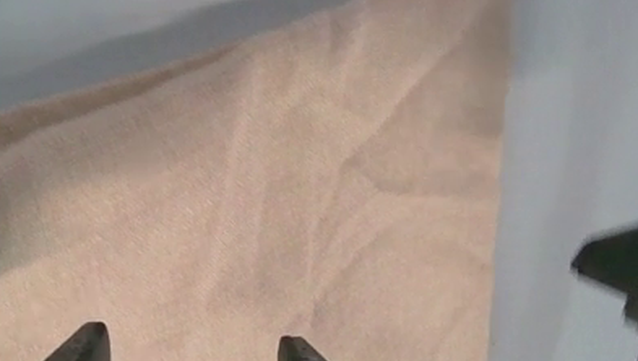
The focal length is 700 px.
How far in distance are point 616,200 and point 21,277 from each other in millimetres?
436

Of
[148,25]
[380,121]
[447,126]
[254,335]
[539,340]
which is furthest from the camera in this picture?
[539,340]

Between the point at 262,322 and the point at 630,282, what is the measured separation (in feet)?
0.408

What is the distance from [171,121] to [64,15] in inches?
1.61

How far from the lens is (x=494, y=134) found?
12.79 inches

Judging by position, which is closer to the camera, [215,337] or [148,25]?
[148,25]

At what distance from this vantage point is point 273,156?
0.740 ft

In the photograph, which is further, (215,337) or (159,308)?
(215,337)

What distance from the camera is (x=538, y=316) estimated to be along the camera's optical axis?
1.485 feet

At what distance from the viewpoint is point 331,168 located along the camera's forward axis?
251 millimetres

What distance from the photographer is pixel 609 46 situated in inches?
17.00

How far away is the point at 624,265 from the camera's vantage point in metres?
0.254

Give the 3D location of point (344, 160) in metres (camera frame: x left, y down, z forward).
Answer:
(-0.008, -0.007, 0.255)

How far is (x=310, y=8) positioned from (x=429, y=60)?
6.3cm

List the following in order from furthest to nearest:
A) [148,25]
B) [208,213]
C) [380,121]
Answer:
[380,121] > [208,213] > [148,25]

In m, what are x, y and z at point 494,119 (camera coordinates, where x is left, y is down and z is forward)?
(-0.073, -0.025, 0.322)

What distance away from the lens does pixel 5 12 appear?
0.502 ft

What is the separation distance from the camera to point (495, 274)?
1.277 feet

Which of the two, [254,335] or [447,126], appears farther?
[447,126]

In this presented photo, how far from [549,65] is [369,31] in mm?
161

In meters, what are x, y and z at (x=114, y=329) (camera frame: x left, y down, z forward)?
(0.059, 0.043, 0.192)

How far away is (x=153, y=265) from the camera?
7.85 inches

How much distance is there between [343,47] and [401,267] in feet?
0.349
